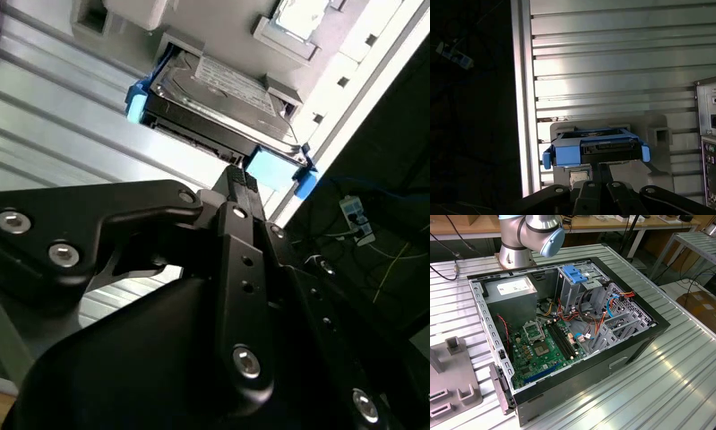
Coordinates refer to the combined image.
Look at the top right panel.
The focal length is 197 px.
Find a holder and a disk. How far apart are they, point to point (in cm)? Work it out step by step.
Holder: pixel (657, 135), depth ≈ 34.7 cm
Disk: pixel (596, 148), depth ≈ 21.5 cm
Offset across the image ≈ 11.7 cm
Depth offset = 34.7 - 21.5 = 13.2 cm
Total distance = √(offset across the image² + depth offset²) = √(11.7² + 13.2²) = 17.6 cm
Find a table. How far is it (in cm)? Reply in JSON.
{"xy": [615, 52], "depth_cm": 37.5}
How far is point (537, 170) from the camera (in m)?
0.367
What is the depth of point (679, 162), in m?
0.367
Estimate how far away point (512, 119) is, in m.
1.203
